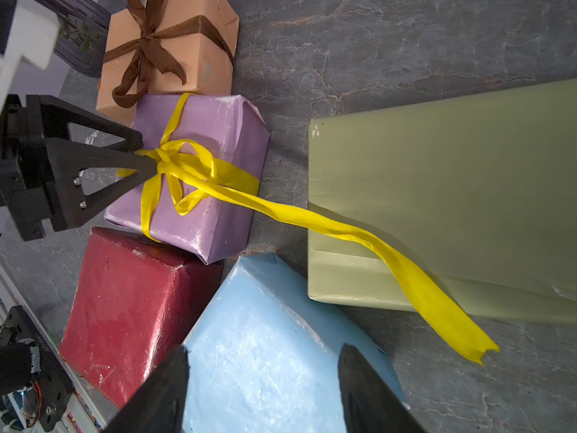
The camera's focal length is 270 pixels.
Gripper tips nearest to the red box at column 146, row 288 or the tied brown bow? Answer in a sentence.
The red box, it's closer.
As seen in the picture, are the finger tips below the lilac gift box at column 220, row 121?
Yes.
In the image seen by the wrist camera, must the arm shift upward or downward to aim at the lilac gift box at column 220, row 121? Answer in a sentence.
Move the hand up.
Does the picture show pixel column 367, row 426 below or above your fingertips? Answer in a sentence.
Pixel column 367, row 426 appears below the fingertips in the picture.
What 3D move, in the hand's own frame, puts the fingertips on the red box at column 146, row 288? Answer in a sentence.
Shift 0.106 m to the left, 0.080 m down and 0.125 m forward.
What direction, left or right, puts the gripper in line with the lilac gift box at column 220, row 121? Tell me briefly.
Easy: left.
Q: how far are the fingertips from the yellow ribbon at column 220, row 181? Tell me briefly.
0.155 m from the fingertips.
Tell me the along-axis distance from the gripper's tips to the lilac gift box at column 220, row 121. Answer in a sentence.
That'd be 0.177 m.
